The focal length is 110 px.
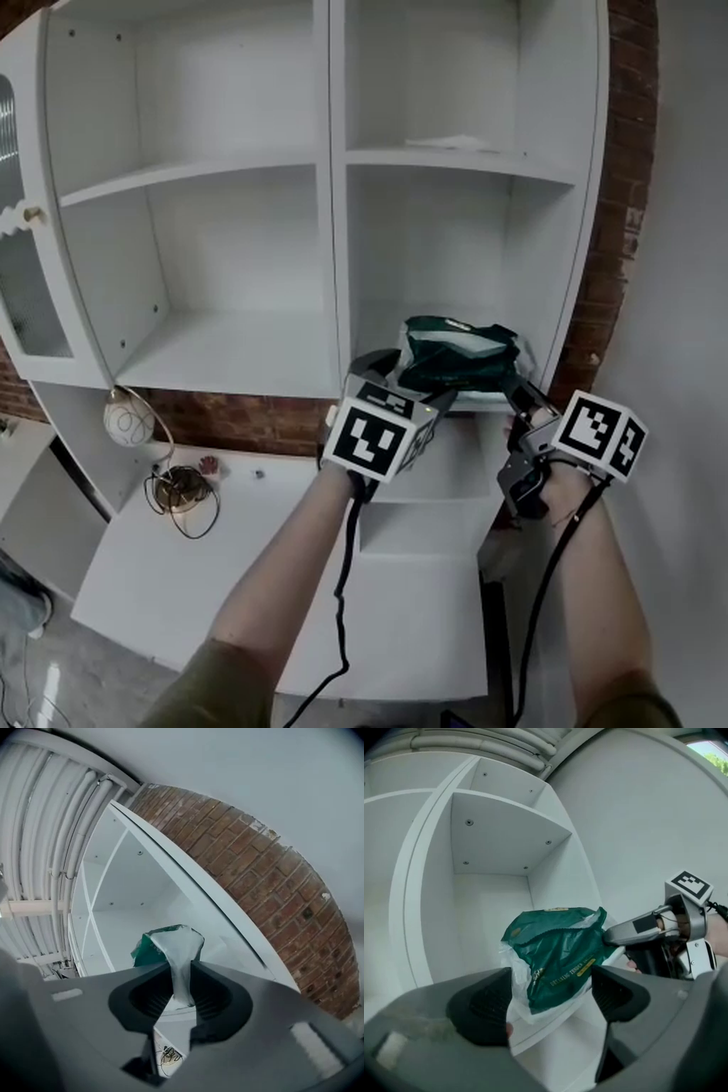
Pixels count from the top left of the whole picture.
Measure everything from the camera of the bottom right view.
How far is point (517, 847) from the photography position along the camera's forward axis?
239mm

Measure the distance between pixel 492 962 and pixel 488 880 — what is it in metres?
0.246

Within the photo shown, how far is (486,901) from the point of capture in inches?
11.67

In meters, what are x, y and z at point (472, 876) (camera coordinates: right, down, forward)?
(-0.222, -0.102, 0.282)

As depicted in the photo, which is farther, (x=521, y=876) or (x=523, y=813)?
(x=521, y=876)

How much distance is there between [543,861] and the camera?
0.320 metres

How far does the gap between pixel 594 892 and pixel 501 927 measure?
0.268m

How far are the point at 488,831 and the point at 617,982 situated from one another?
0.928ft

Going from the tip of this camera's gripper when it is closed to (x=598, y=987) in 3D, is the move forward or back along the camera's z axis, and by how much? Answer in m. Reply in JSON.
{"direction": "back", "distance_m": 0.032}

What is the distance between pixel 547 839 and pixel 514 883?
0.189 m

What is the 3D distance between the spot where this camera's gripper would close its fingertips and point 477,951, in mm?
247

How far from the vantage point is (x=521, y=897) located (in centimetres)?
37.2

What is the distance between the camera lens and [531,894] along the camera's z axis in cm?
38.9

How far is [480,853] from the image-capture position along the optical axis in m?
0.222

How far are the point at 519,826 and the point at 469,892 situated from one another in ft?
0.723

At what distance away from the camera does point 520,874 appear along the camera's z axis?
371mm

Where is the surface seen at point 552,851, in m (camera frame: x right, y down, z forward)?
(0.017, -0.168, 0.285)

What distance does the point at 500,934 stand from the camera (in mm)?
300

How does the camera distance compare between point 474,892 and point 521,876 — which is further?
point 521,876

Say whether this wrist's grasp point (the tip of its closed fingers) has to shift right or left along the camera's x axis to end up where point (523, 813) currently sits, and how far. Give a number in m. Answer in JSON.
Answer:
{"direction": "left", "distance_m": 0.052}

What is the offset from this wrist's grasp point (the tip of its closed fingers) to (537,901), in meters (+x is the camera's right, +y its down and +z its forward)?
(-0.041, -0.083, 0.257)

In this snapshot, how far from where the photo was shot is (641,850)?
25.1 cm

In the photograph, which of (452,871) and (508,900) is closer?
(452,871)

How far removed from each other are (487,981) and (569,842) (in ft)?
0.976

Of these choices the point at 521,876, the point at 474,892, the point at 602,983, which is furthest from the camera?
the point at 521,876

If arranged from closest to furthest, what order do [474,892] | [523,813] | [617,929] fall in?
[617,929] < [523,813] < [474,892]

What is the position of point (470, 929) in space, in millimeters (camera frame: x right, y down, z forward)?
(-203, 50, 253)
